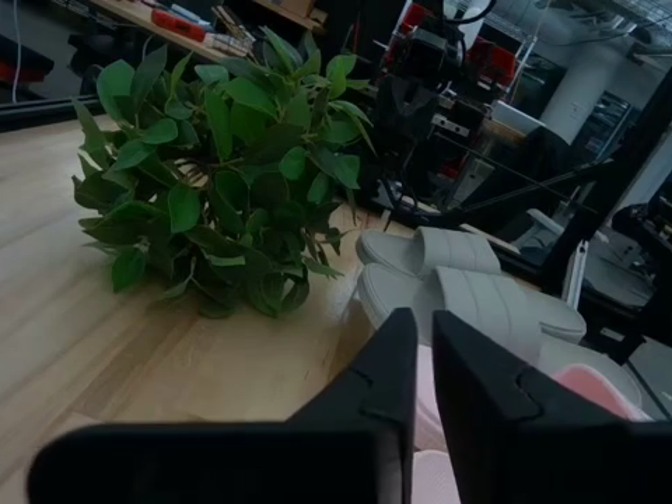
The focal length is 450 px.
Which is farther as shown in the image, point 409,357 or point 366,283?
point 366,283

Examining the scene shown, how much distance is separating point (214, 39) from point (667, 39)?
3.99 m

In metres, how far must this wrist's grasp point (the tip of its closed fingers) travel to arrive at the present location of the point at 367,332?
0.26

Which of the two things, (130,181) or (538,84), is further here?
(538,84)

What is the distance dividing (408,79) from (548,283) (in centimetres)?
43.6

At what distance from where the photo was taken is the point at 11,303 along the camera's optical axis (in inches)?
11.95

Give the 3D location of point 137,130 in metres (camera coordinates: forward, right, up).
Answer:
(0.313, -0.129, 0.080)

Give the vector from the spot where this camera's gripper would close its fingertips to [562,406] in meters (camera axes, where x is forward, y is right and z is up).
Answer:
(-0.049, 0.009, -0.001)

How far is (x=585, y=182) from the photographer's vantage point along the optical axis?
677 mm

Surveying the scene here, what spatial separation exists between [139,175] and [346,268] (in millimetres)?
269

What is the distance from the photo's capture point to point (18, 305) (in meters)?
0.30

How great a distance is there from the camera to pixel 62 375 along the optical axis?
0.27m

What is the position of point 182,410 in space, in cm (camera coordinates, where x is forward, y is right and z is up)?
(28.0, -9.1, -9.5)

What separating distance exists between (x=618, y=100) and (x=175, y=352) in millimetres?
4839

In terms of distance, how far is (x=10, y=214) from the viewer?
1.247ft

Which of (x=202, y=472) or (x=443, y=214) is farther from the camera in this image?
(x=443, y=214)

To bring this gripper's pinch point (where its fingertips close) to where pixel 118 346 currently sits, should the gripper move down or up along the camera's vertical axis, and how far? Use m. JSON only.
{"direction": "down", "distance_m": 0.041}

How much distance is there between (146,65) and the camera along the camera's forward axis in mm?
320

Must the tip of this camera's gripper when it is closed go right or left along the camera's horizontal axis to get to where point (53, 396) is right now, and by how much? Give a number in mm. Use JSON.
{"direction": "left", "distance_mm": 173}

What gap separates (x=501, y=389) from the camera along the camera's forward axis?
2.54 inches

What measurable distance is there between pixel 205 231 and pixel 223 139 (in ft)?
0.21

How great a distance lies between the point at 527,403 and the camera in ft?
0.20

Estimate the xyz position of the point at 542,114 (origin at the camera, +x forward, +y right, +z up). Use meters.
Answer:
(4.180, 1.989, 1.330)

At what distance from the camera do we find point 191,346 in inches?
12.93

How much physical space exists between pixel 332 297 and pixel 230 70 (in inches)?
8.97

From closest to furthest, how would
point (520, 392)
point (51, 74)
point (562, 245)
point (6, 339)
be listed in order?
point (520, 392), point (6, 339), point (562, 245), point (51, 74)

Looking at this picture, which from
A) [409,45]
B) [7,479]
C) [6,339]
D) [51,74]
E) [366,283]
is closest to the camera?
[7,479]
